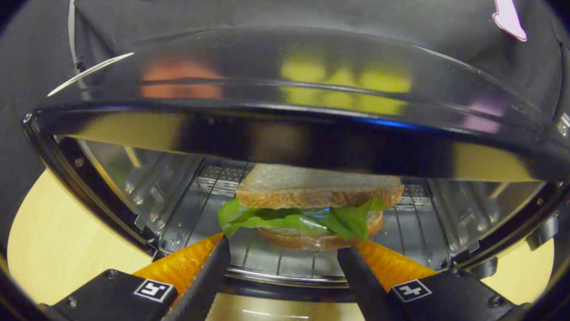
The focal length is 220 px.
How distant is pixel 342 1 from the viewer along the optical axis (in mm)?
309

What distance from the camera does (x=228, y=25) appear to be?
0.37 meters

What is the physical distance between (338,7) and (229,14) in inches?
9.05

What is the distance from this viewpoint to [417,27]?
0.32 metres

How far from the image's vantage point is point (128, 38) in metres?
0.35

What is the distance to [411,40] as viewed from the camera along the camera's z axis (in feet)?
1.13

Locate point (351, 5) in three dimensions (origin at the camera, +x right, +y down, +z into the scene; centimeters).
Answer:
(14.1, -35.9, 31.3)

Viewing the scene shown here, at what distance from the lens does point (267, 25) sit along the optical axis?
0.36 m

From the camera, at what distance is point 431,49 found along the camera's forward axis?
34.9cm

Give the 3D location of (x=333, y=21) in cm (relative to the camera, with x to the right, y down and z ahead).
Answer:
(10.5, -32.5, 34.8)

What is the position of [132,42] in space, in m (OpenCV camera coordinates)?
(-0.390, -0.344, 0.365)

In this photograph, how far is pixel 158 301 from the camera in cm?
5.2

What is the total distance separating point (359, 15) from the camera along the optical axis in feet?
1.08
